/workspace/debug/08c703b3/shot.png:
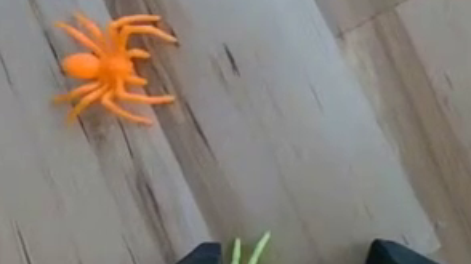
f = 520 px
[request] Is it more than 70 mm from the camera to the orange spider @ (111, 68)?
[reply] yes
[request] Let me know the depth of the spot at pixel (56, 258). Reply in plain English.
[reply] About 102 mm.
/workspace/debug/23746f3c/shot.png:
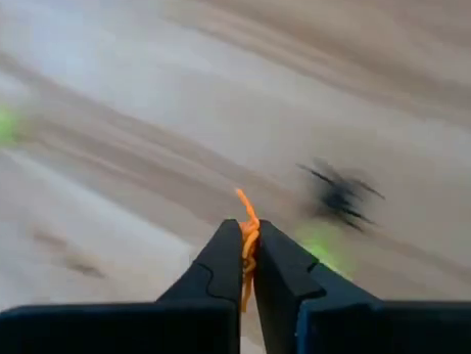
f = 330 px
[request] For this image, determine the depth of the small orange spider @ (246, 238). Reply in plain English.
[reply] It's about 90 mm away.
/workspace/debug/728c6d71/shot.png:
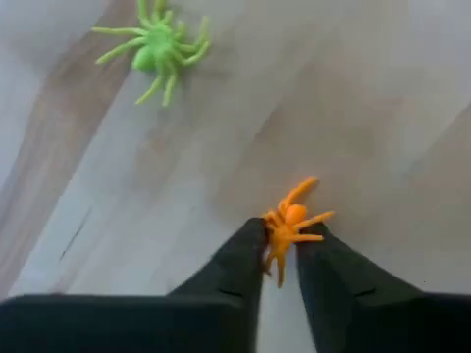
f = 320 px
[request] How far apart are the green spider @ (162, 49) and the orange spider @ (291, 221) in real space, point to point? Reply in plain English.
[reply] Around 54 mm, point to point.
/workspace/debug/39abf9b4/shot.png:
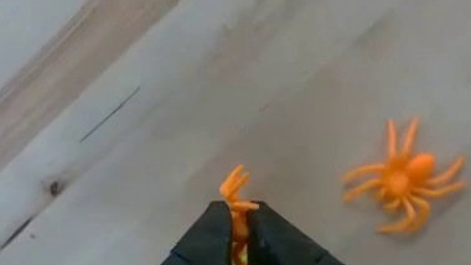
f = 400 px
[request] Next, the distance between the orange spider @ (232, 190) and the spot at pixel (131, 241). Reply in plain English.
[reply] 38 mm
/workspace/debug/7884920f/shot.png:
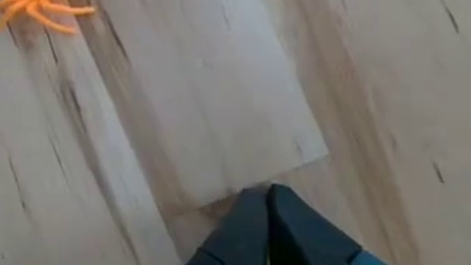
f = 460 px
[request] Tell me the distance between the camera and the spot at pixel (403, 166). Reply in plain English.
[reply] Its depth is about 86 mm.
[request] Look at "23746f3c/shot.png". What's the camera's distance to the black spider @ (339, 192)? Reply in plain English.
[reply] Its depth is about 149 mm.
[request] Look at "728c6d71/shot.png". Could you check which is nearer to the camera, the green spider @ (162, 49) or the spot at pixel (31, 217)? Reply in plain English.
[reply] Should be the green spider @ (162, 49).
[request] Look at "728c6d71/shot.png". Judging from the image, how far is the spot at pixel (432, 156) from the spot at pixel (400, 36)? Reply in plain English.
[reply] That's roughly 31 mm.
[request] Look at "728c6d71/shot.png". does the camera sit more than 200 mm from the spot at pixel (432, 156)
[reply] no
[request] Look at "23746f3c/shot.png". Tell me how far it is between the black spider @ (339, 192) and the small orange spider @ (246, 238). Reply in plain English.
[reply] Around 74 mm, point to point.
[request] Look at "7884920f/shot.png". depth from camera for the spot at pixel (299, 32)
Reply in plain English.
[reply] I'd estimate 86 mm.
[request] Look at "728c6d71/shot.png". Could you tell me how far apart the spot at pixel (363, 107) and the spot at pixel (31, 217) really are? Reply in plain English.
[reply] 103 mm
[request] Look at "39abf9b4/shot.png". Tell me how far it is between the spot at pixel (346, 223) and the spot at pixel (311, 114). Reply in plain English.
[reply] Somewhere around 34 mm.
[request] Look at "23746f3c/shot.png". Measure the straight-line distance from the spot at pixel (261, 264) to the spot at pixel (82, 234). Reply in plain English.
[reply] ~158 mm
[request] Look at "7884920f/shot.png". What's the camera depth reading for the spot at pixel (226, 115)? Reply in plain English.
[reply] The depth is 90 mm.
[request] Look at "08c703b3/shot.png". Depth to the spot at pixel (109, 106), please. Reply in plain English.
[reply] It's 100 mm away.
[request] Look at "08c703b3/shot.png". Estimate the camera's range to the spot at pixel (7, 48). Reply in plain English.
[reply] Maybe 107 mm.
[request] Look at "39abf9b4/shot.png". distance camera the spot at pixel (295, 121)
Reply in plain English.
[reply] 121 mm or so.
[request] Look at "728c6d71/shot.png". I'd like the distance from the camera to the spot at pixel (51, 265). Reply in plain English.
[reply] That's 108 mm.
